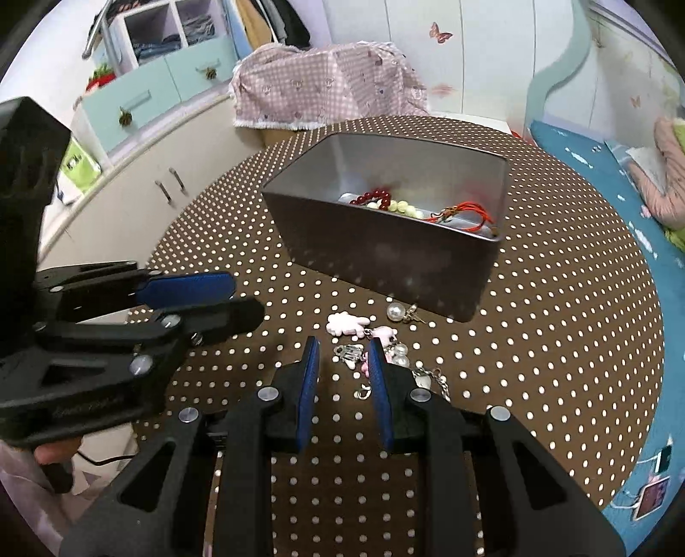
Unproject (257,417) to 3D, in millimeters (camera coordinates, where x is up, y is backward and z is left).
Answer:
(-39, -65, 24)

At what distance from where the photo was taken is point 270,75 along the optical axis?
758mm

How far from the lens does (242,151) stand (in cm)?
98.7

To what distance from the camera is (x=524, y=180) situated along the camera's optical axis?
0.234 m

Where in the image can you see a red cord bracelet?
[472, 207]

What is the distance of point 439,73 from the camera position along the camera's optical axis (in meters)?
1.048

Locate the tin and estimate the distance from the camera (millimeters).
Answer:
(385, 262), 148 millimeters

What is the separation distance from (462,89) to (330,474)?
1.638 meters

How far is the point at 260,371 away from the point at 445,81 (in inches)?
62.87

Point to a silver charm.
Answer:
[349,354]

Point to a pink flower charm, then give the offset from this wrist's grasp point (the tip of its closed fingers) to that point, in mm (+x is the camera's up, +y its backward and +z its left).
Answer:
(345,324), offset (9, -30, -1)

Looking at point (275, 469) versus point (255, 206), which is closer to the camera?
point (275, 469)

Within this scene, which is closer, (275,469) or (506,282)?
(275,469)

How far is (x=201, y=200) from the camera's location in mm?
322

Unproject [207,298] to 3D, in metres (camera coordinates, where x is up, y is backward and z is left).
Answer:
(-0.011, -0.136, 0.076)

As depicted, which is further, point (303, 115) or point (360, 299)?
point (303, 115)

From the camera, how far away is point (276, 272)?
20.7 cm

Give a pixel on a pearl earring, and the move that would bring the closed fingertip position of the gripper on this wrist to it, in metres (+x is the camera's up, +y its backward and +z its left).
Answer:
(396,311), offset (0.017, -0.031, -0.032)

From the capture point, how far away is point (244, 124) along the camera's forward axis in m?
0.900

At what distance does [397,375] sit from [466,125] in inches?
16.24

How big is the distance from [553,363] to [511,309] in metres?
0.048

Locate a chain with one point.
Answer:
[445, 387]

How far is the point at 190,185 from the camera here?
812 mm
